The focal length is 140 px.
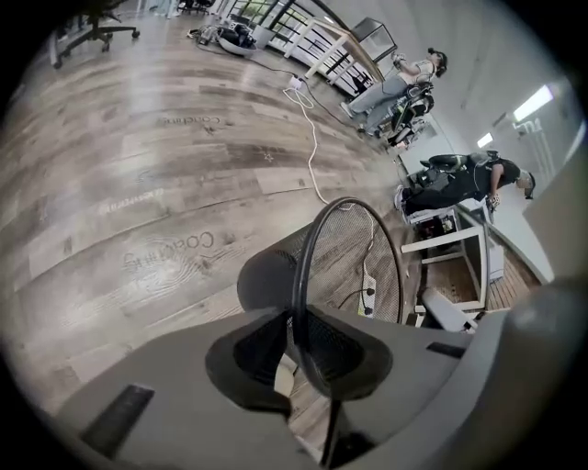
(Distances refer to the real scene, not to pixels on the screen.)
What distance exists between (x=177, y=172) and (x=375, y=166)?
171.7 cm

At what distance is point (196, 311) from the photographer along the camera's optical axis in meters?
0.236

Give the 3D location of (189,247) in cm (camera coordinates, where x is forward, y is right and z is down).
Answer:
(26.2, -23.2, 2.4)

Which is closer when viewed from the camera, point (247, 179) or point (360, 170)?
point (247, 179)

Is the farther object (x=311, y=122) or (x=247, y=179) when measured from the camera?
(x=311, y=122)

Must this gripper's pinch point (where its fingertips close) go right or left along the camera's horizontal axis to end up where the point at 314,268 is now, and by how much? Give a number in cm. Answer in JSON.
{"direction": "right", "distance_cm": 5.7}

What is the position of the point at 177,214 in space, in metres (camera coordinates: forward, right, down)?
(0.259, -0.267, -0.051)

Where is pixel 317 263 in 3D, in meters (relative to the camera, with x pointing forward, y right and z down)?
(0.465, 0.076, 0.093)

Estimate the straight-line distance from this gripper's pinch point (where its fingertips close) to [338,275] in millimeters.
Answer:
444

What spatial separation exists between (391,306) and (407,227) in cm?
133.9

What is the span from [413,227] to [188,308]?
9.342 feet

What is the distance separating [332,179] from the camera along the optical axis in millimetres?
663

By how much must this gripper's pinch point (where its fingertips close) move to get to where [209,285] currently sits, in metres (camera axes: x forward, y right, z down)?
(0.158, -0.197, 0.053)

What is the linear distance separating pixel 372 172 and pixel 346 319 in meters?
1.490

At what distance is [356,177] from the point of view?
2.848 feet

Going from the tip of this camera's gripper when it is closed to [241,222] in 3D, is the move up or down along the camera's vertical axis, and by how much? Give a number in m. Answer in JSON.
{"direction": "up", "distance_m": 0.090}

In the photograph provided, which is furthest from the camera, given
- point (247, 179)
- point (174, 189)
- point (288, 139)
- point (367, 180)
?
point (367, 180)

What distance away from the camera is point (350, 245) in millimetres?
609

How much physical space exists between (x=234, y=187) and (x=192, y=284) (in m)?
0.266

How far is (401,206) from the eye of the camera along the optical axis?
4.841ft

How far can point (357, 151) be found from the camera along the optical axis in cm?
109.7

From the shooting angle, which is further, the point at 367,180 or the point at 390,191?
the point at 390,191

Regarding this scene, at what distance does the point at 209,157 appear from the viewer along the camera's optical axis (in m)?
0.327

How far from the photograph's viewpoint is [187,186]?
28.2 centimetres

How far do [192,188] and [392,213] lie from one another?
5.155ft

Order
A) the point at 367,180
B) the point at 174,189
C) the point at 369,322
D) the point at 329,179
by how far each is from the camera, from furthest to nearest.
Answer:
the point at 367,180 → the point at 329,179 → the point at 174,189 → the point at 369,322

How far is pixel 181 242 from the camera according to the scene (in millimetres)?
254
